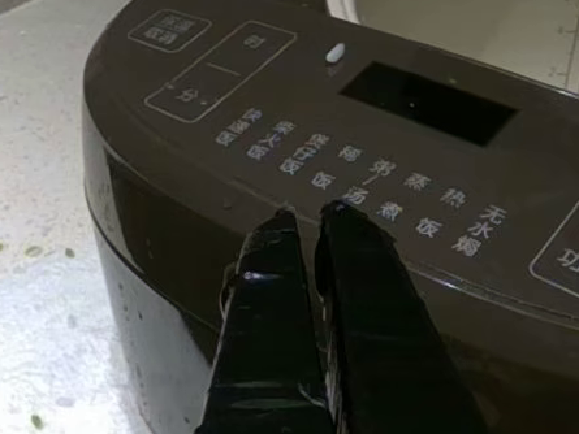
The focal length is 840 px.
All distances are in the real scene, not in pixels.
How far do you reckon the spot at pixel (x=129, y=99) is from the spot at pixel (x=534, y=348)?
12.3 cm.
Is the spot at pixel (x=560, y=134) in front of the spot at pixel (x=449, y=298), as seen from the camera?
No.
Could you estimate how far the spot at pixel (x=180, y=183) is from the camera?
20.1 cm.
